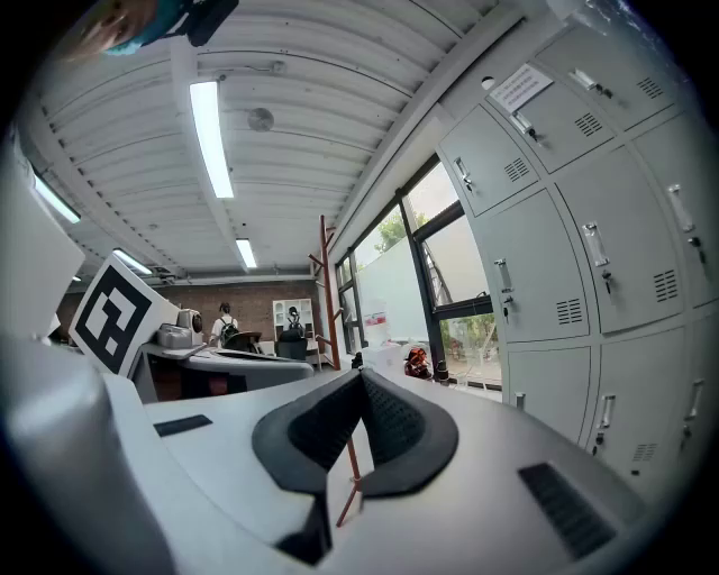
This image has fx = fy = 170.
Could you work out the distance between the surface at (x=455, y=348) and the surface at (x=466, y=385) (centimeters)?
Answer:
Around 45.6 cm, point to point.
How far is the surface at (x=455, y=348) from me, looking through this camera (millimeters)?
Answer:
It's roughly 1463 mm from the lens.
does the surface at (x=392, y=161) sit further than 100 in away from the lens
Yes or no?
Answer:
no
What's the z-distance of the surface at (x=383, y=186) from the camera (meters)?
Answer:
Maybe 1.860 m.
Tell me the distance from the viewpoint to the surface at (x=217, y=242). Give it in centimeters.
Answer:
Close to 262.7 cm.
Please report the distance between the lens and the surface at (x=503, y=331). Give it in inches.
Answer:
Depth: 17.8 in.
